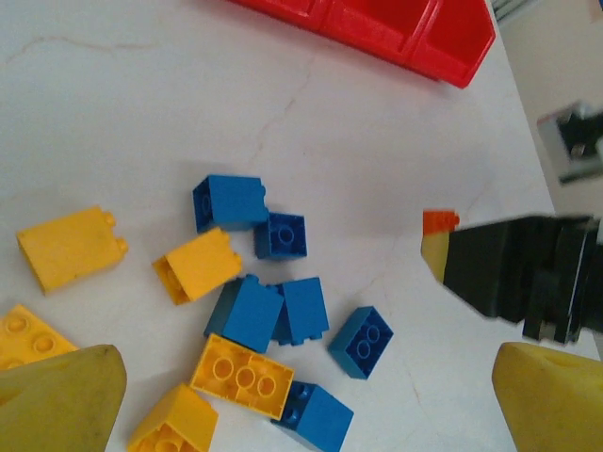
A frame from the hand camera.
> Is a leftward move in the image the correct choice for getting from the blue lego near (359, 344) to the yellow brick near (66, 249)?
yes
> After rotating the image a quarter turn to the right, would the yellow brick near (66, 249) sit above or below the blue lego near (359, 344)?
above
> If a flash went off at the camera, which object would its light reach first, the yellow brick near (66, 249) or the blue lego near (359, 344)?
the yellow brick
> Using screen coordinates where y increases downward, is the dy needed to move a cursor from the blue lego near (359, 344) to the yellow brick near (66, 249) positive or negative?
negative
